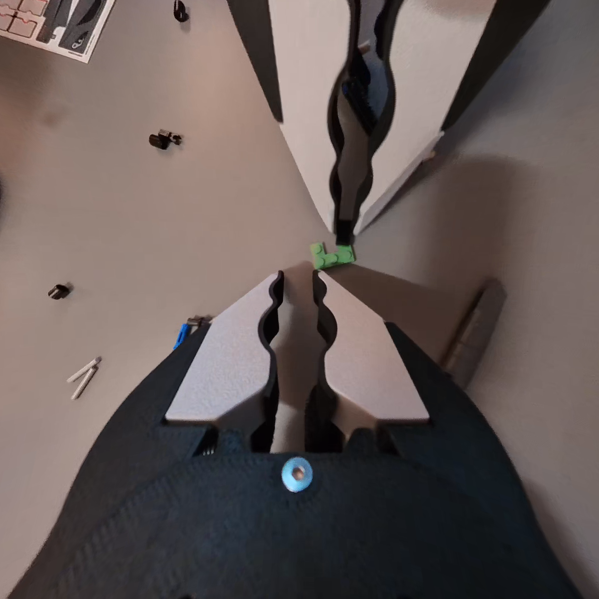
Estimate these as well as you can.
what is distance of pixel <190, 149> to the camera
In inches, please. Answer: 6.7in
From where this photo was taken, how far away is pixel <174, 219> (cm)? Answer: 16.8cm
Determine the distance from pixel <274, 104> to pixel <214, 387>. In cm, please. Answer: 10.4cm
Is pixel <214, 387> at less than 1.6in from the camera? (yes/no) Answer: no
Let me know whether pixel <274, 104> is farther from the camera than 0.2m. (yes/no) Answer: no
